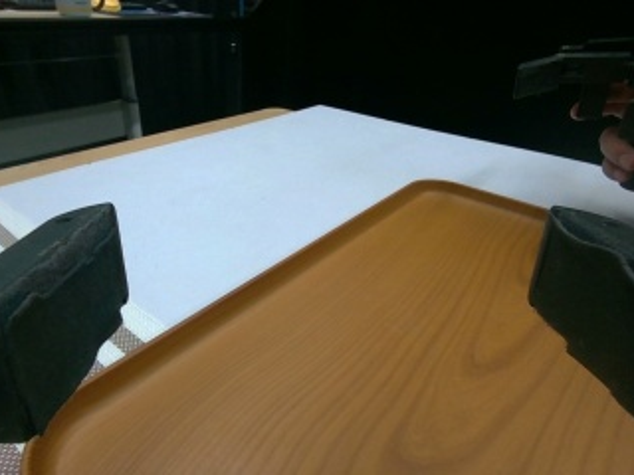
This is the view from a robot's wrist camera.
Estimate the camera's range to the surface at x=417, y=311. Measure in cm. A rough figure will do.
About 25 centimeters.

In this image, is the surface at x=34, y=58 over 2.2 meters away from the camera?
No.

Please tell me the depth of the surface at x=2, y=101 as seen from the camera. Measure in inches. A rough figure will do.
About 56 inches.

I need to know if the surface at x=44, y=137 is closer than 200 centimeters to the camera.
Yes.

